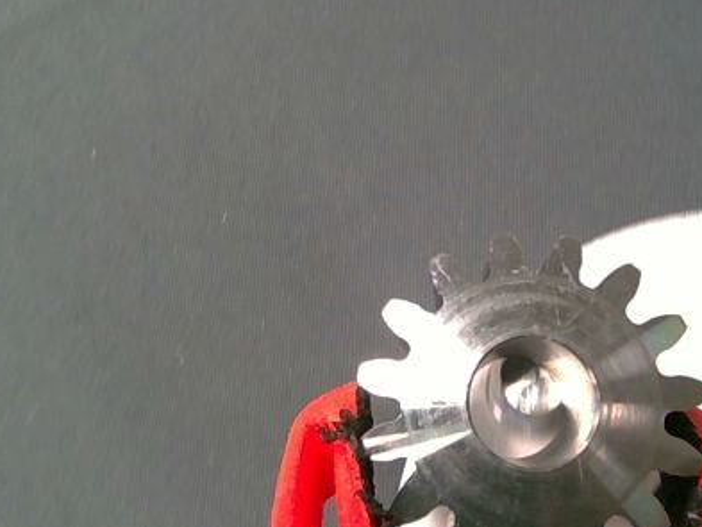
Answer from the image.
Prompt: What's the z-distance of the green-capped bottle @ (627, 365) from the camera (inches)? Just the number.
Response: can't see any green-capped bottle

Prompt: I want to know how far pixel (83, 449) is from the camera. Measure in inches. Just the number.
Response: 5.8

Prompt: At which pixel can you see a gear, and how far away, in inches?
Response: (531, 404), 3.1in

